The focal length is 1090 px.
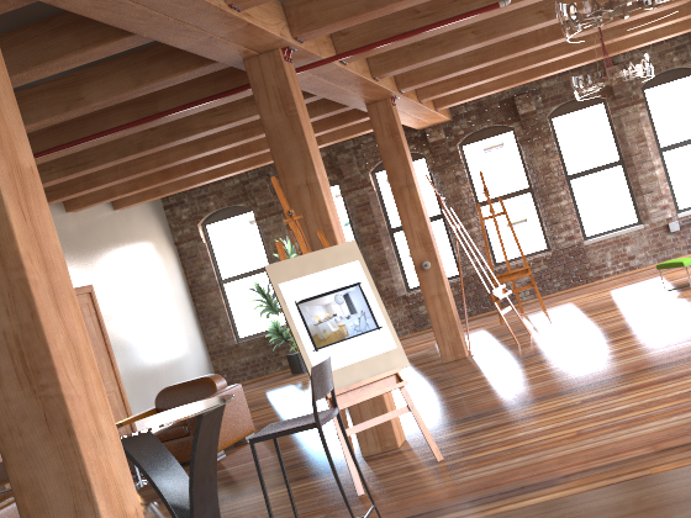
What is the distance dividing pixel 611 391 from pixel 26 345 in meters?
4.93

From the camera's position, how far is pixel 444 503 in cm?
601

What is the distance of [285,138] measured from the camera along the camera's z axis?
8135 millimetres

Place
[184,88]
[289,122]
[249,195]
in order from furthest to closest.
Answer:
1. [249,195]
2. [184,88]
3. [289,122]

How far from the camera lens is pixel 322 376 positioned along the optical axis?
18.4 feet

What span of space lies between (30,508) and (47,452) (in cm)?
21

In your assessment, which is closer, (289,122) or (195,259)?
(289,122)

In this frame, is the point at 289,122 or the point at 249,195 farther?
the point at 249,195

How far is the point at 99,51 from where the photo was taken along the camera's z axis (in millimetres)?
6949

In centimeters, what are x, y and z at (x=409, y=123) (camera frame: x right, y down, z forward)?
(92, -194, 1571)

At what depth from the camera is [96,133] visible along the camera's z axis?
934cm

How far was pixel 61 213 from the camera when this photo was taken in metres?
14.8

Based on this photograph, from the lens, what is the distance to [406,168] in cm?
1239

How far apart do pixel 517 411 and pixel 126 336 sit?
8631mm

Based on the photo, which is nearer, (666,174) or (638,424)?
(638,424)

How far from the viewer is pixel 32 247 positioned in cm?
390

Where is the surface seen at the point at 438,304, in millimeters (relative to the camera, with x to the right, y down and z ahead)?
(1063, 513, 12405)

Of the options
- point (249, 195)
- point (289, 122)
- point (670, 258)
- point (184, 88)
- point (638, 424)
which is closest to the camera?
point (638, 424)

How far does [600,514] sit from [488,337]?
10870 mm

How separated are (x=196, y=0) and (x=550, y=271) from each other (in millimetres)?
11483

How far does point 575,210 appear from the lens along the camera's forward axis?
55.3 ft

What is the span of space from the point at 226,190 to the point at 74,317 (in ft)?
45.8

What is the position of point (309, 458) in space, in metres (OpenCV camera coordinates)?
(-0.29, 1.61, 8.91)
